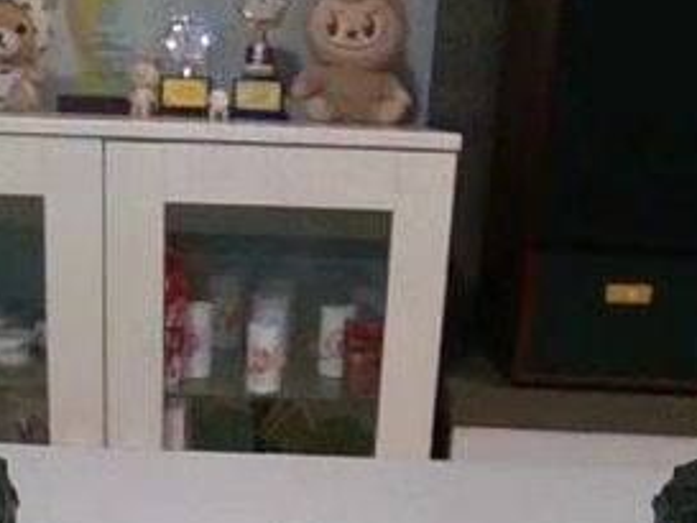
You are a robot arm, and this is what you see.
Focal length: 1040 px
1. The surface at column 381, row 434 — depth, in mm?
I'd say 1102 mm.
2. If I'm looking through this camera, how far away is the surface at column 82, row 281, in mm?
About 1051 mm from the camera.
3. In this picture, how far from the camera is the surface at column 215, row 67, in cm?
It's about 135.5 cm away.
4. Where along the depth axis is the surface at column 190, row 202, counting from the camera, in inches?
Around 41.5 in.
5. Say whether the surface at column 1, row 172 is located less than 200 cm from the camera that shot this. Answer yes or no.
yes
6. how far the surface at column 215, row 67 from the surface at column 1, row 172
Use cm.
Somewhere around 40.0 cm.
